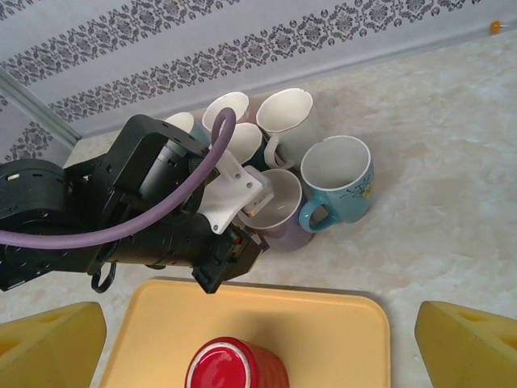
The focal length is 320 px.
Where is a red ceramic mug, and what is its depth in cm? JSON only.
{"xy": [227, 363], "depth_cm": 31.3}
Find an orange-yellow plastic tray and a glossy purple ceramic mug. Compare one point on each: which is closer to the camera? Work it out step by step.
Orange-yellow plastic tray: at (329, 339), depth ≈ 36.5 cm
Glossy purple ceramic mug: at (273, 214), depth ≈ 42.7 cm
Compare the depths: 36.5 < 42.7
Closer to the camera: orange-yellow plastic tray
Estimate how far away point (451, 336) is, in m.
0.078
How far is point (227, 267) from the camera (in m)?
0.318
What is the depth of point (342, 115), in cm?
55.1
